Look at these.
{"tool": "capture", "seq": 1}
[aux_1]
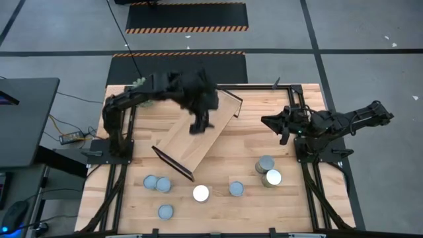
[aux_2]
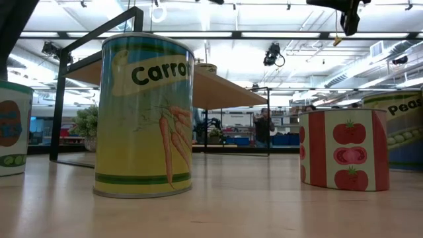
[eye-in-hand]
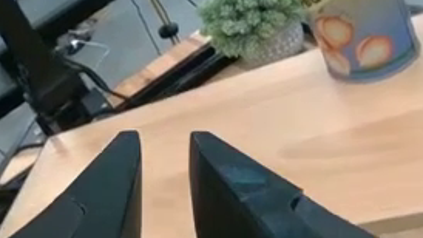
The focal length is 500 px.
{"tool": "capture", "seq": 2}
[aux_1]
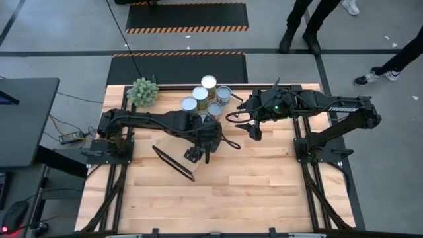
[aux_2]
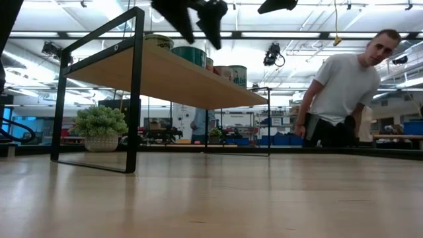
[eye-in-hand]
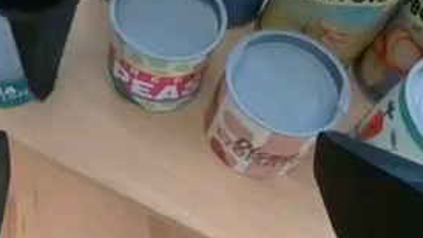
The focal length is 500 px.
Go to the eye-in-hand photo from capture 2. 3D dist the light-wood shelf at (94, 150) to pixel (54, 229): 6 inches.
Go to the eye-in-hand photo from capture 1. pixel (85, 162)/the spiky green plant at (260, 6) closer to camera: Pixel (85, 162).
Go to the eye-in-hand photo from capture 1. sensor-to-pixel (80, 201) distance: 3 inches.
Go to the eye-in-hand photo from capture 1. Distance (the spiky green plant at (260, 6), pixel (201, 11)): 4 inches.
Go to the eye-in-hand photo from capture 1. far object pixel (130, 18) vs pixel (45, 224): Pixel (130, 18).
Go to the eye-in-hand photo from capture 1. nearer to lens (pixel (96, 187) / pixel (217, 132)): Pixel (96, 187).
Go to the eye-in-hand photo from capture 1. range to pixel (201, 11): 28 inches.
